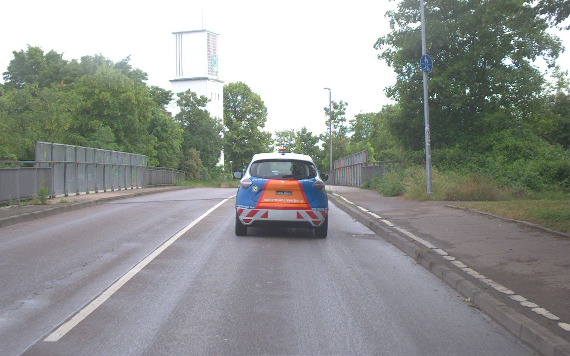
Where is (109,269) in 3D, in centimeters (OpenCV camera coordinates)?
(-225, 123, 1318)

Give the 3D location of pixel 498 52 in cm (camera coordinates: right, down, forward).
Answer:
(851, -481, 4021)

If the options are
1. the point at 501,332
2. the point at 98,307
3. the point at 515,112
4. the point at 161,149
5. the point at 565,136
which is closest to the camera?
the point at 501,332

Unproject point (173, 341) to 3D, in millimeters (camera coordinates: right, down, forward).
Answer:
(-883, 1341, 8214)

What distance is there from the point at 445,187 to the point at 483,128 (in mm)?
8333

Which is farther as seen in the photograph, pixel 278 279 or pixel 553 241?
pixel 553 241

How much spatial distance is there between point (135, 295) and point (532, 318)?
164 inches

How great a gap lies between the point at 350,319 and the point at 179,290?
2448 mm

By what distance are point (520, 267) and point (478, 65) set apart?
2793 centimetres

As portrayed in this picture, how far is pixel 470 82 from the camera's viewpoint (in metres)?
39.2

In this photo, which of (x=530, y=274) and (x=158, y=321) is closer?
(x=158, y=321)

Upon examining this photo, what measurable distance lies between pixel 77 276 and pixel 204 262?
2078 millimetres

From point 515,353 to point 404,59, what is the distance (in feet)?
111

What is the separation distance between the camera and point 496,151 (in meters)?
39.2

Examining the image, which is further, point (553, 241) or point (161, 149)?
point (161, 149)

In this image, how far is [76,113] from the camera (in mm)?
61470

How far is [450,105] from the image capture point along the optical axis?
1591 inches

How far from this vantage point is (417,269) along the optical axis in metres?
13.7

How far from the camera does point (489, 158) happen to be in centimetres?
3873

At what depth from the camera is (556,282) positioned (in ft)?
36.1

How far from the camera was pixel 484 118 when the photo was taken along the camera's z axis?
39912 mm

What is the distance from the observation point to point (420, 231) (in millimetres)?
18471

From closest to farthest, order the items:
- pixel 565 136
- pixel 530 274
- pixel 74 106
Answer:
1. pixel 530 274
2. pixel 565 136
3. pixel 74 106
